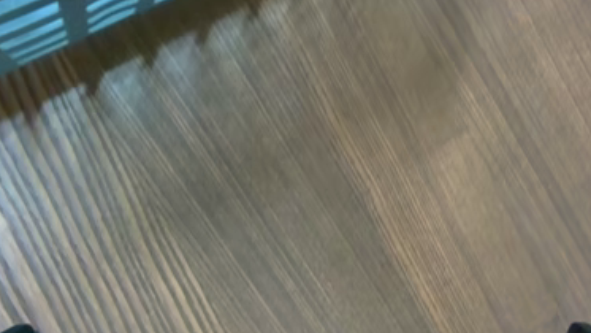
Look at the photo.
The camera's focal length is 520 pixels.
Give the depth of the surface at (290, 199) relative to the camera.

34 centimetres.

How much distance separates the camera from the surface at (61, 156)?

30 centimetres.

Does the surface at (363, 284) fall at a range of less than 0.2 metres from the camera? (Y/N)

N.

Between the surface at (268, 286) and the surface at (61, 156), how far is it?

15 centimetres.

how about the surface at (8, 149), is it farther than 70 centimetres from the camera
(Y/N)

N.

